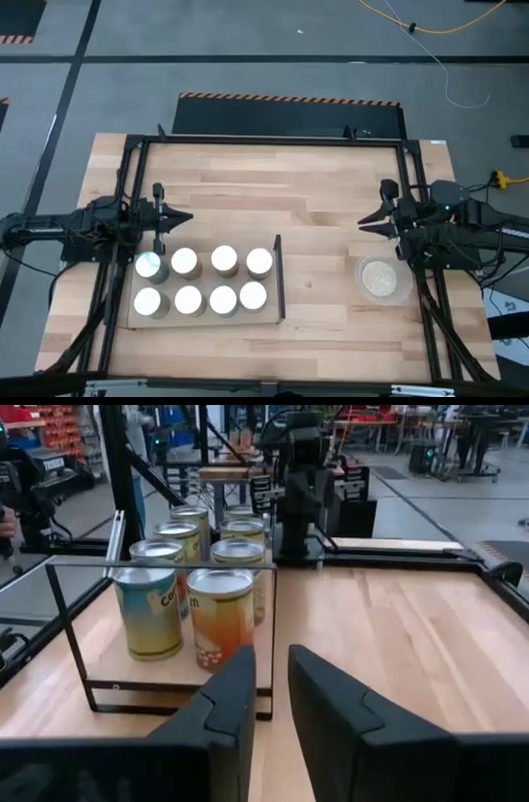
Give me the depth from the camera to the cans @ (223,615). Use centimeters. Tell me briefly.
Roughly 34.3 centimetres.

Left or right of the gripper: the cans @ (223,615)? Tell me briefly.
Going by the photo, left.

